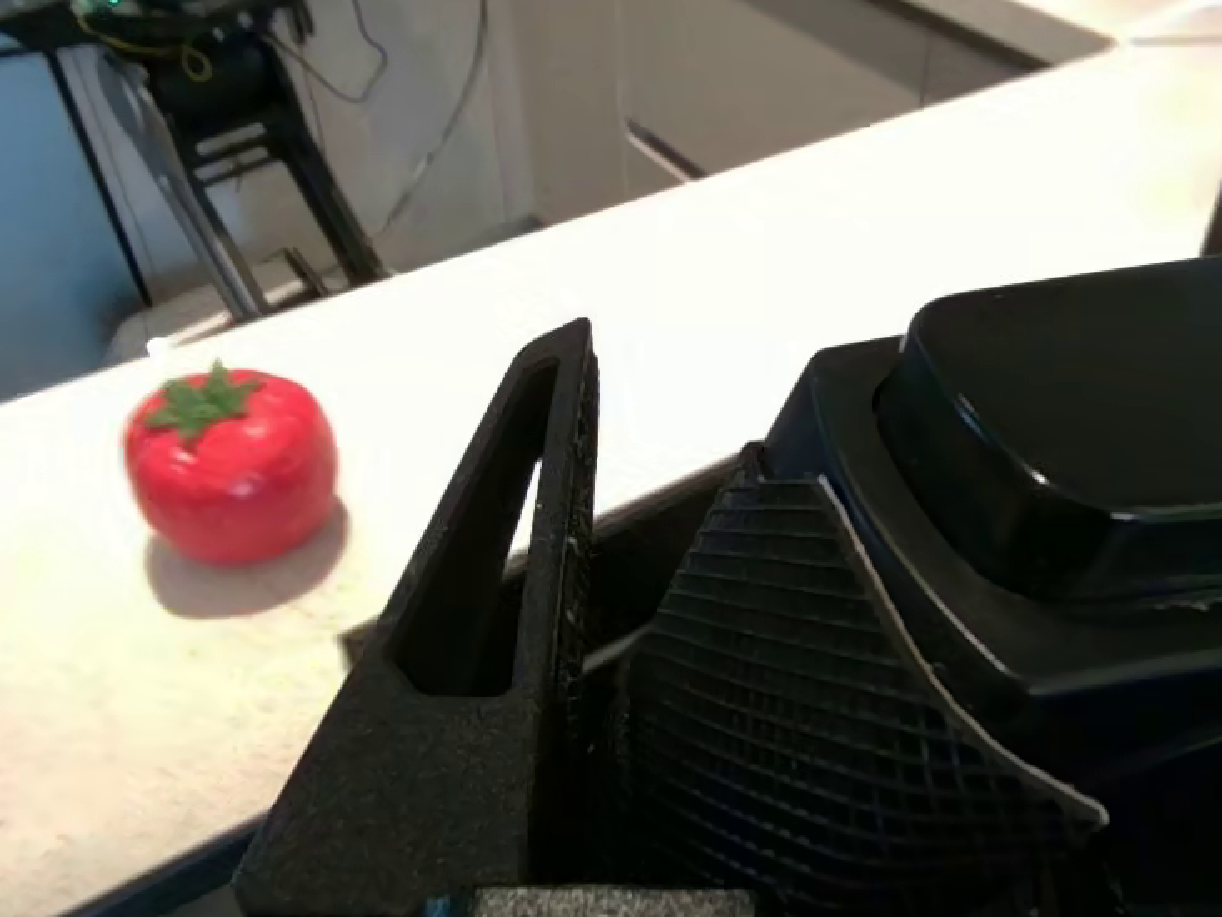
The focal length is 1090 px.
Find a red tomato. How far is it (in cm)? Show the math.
Position in the image: (230, 450)
Endpoints: (139, 501), (328, 427)
Size in pixels = sqrt((328 - 139)^2 + (501 - 427)^2) = 203 px
True size ≈ 7.2 cm
Depth = focal length * true size / size in pixels = 1090 * 7.2 / 203 = 38.7 cm
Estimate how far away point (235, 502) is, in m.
0.399
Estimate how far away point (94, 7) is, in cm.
104.5
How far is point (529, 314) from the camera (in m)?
0.562
